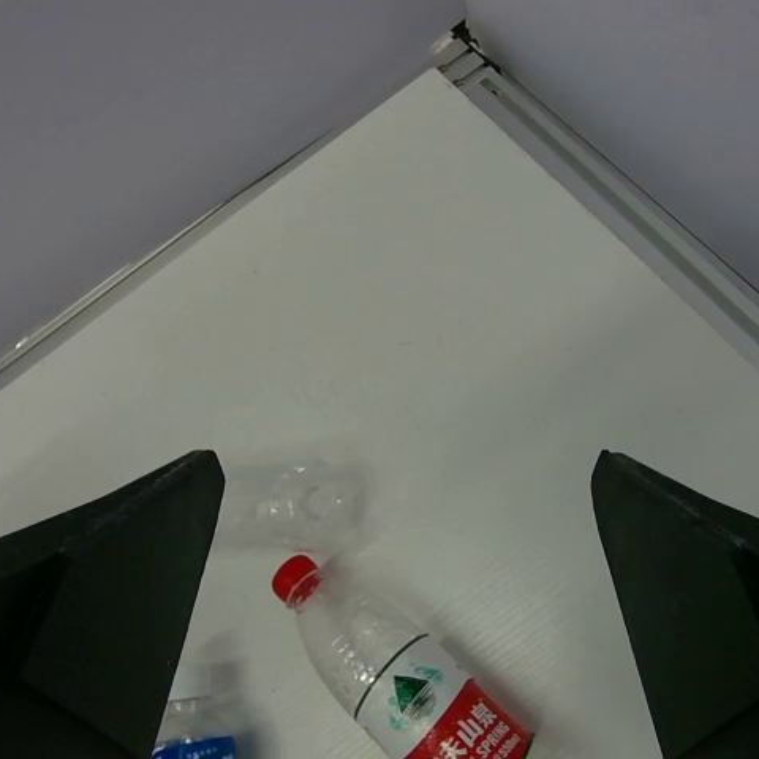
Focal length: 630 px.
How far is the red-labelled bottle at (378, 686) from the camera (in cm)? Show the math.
Actual size ≈ 6.0 cm
Endpoints: (351, 715), (426, 636)
Apparent size = √((426 - 351)² + (715 - 636)²) = 109 px
Distance = focal length · actual size / apparent size = 630 · 6.0 / 109 = 34.7 cm
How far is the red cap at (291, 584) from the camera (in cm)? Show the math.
Actual size ≈ 3.1 cm
Endpoints: (279, 597), (314, 562)
Apparent size = √((314 - 279)² + (597 - 562)²) = 49 px
Distance = focal length · actual size / apparent size = 630 · 3.1 / 49 = 39.9 cm
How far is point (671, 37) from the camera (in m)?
0.378
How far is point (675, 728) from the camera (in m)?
0.102
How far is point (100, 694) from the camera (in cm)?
9.3
